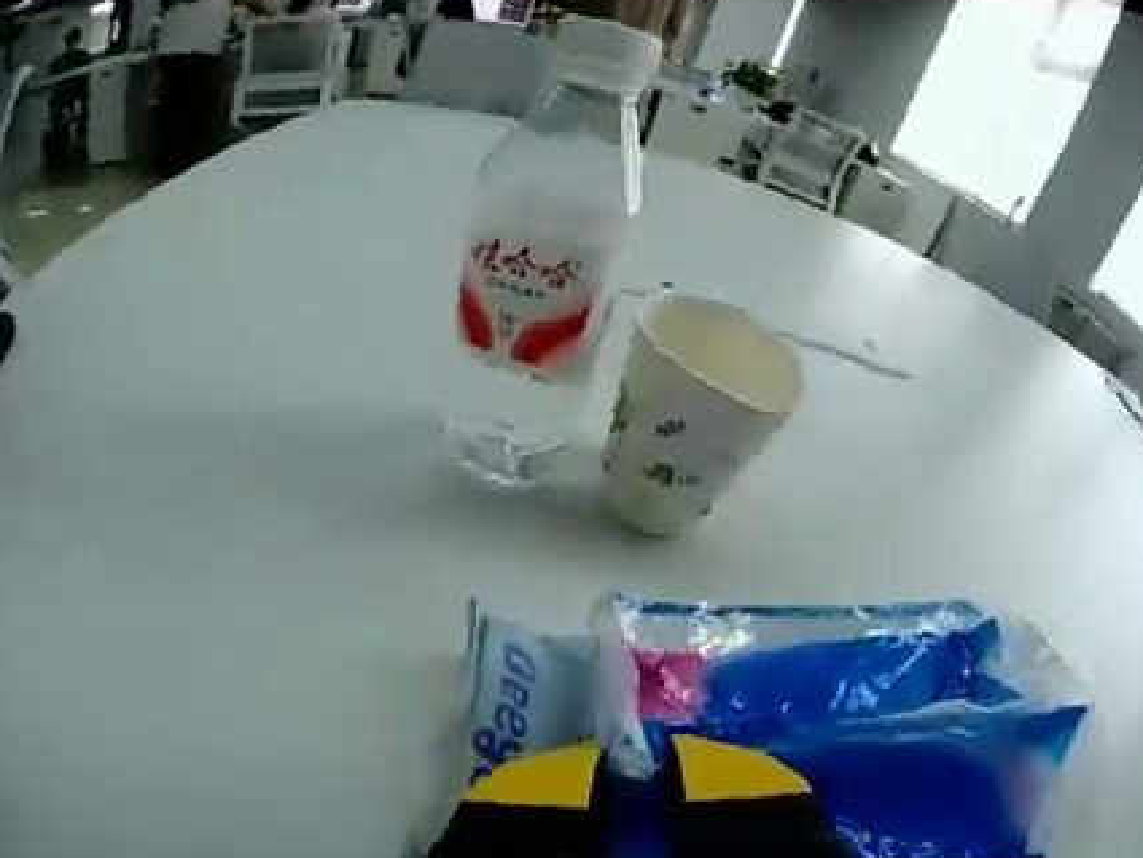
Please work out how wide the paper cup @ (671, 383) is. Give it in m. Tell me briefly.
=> The physical width of the paper cup @ (671, 383) comes out to 0.057 metres.
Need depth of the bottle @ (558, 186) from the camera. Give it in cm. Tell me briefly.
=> The bottle @ (558, 186) is at a depth of 14.5 centimetres.
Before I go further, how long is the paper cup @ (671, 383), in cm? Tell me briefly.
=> Based on the photo, the length of the paper cup @ (671, 383) is estimated at 9.6 centimetres.
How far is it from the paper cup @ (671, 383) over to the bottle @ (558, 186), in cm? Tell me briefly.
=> The paper cup @ (671, 383) and the bottle @ (558, 186) sit about 7.2 centimetres from each other.
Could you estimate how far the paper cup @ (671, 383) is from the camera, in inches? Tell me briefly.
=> The depth of the paper cup @ (671, 383) is 7.2 inches.
